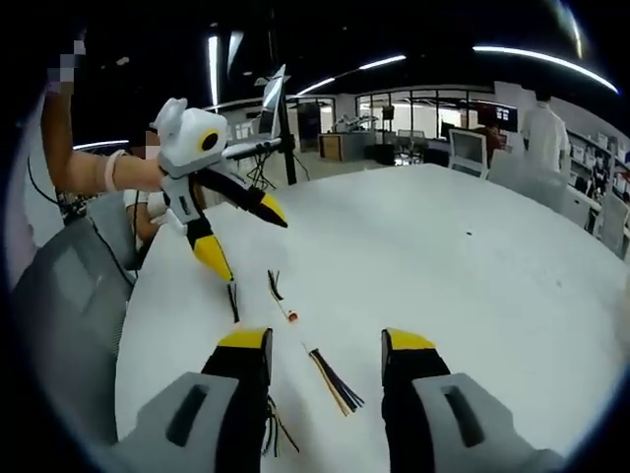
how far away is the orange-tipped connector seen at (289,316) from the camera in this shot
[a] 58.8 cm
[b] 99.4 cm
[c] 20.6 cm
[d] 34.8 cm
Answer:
c
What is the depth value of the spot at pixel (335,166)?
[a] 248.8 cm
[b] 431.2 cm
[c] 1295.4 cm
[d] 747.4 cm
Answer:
b
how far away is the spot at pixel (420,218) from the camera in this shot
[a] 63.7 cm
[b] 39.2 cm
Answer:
b
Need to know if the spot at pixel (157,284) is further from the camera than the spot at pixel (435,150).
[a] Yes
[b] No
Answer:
b
